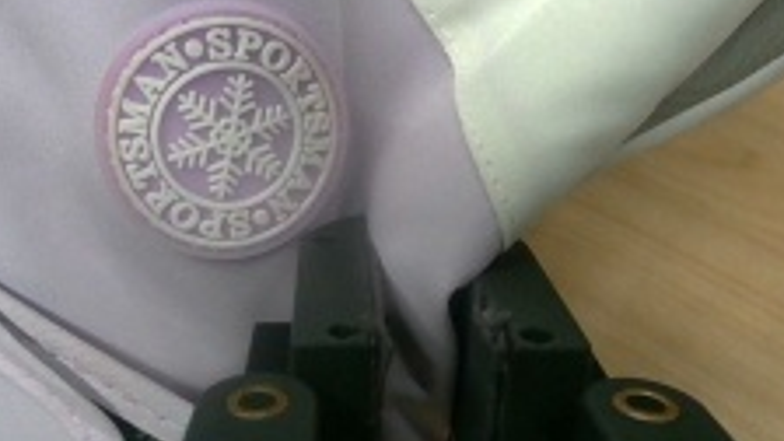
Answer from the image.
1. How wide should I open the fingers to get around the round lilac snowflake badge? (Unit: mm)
27mm.
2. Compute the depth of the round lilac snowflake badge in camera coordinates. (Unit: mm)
86mm.
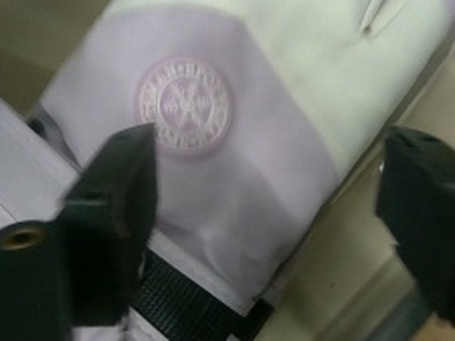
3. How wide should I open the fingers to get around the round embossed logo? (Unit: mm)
28mm.
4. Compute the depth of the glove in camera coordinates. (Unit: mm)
139mm.
